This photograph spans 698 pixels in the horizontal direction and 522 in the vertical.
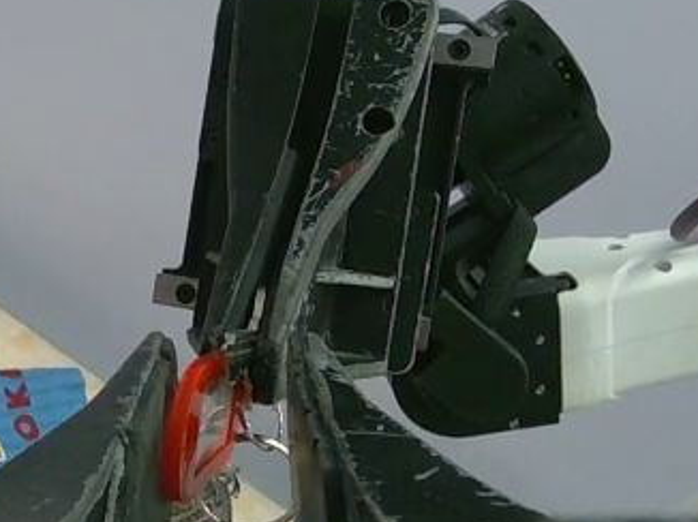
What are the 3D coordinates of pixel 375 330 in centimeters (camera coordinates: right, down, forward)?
(0.6, 1.8, 22.3)

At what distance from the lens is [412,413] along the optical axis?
327 mm

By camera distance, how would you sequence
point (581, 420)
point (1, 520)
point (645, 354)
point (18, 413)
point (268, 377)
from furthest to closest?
point (581, 420) > point (18, 413) > point (645, 354) > point (268, 377) > point (1, 520)

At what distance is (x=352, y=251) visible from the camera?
0.725 ft

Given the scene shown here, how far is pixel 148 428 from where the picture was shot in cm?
9.8

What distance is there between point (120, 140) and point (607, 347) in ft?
1.699

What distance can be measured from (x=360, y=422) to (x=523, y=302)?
22.5 centimetres

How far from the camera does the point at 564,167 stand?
315 mm

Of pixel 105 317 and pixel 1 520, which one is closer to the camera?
pixel 1 520

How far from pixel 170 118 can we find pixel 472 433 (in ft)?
1.586

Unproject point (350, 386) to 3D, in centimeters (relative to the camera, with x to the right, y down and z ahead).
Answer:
(0.0, 1.8, 11.9)

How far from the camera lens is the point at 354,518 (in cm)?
7.7

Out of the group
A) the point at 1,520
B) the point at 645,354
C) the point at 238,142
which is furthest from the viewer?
the point at 645,354

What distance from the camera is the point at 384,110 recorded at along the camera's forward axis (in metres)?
0.205

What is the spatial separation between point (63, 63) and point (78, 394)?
1.050 ft

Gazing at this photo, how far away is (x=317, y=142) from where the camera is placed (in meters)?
0.205

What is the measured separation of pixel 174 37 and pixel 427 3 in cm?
53.9

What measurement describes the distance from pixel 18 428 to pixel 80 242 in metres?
0.268

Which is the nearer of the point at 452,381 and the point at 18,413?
the point at 452,381

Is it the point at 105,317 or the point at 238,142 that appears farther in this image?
the point at 105,317

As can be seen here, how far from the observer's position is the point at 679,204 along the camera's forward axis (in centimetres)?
68.3

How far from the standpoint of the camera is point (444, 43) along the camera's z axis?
0.763 ft

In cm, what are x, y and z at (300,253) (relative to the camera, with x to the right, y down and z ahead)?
(-1.0, -0.2, 17.3)
